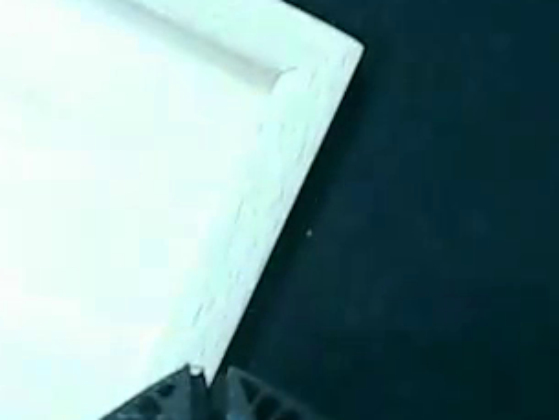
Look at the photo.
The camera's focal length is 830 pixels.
I'd like the distance from the camera to the point at 83,103. (Unit: centimetres) Digits only.
13.8

The point at 83,103 is how far from the point at 517,287? (Unit: centimetres) Digits only.
8.0

How far is the point at 517,287 from where the picture was taken? (Unit: centimetres) Digits only.
14.5

How far apart are the point at 338,175 and the point at 556,109 in real space, point to point? (Unit: centimetres) Digits only.
3.9

What's the distance from my viewpoint to the point at 284,13? (Unit: centimetres) Digits only.
13.6

distance from camera to the point at 556,109? (Unit: centimetres) Digits only.
14.5

The point at 314,206 is how far from the camera? (Unit: centimetres) Digits only.
14.2

Depth to the point at 338,175, please. (Unit: centimetres) Digits only.
14.2

